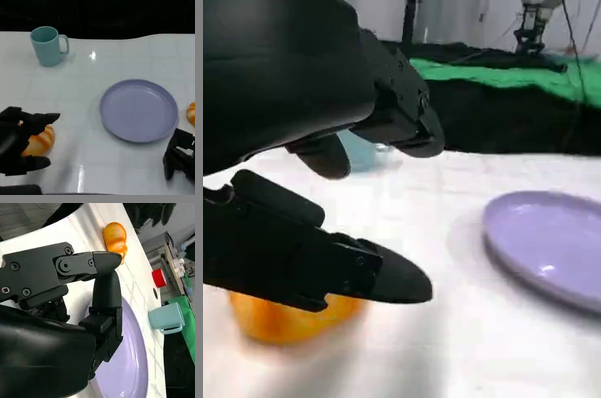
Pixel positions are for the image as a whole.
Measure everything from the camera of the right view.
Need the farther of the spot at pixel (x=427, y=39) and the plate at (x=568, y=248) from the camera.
spot at pixel (x=427, y=39)
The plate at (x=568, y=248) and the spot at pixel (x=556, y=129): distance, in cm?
56.4
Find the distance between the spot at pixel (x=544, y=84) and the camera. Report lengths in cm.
82.5
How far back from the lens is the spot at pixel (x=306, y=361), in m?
0.216
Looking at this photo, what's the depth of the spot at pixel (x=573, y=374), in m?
0.234
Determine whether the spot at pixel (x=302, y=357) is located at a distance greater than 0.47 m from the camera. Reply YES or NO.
NO.
